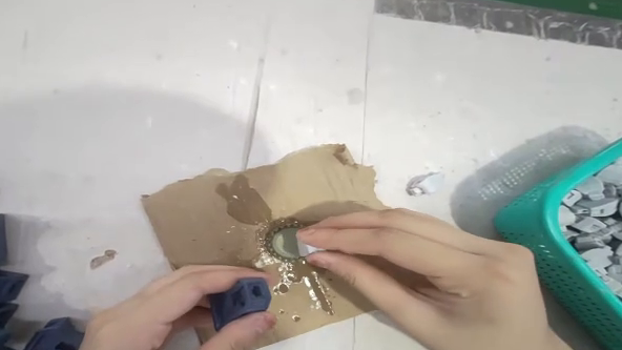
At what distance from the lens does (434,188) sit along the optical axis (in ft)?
0.807

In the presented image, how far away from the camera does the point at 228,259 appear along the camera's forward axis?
0.634 ft

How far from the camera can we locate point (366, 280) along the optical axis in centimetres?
16.5

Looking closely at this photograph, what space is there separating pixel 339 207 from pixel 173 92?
0.147m

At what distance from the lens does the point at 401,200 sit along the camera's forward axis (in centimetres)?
24.3

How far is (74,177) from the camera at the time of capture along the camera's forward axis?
179 millimetres

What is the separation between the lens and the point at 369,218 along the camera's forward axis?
0.172m

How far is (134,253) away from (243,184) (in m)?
0.087

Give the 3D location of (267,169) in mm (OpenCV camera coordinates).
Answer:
(-29, -4, 214)

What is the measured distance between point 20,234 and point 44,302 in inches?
2.14

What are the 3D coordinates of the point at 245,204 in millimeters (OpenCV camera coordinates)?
(-41, 25, 204)

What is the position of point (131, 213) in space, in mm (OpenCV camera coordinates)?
(-108, 31, 182)

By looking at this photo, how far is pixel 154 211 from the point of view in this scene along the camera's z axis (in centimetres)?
18.7

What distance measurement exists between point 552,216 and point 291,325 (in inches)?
6.53

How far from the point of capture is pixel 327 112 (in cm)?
24.7

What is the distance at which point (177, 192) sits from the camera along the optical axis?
0.639 feet

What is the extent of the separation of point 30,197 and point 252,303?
15.5 cm
